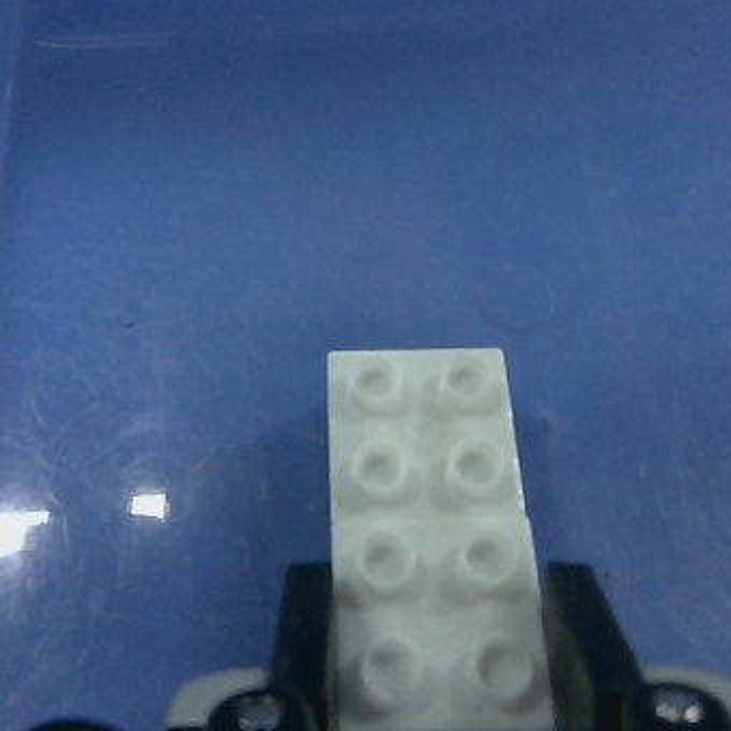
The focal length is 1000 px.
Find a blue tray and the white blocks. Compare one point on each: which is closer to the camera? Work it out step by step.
Blue tray: pixel (213, 181), depth ≈ 22.8 cm
White blocks: pixel (431, 547), depth ≈ 15.9 cm
Comparison: 15.9 < 22.8
Answer: white blocks
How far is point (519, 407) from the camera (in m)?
0.199
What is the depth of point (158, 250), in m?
0.217
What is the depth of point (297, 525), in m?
0.183
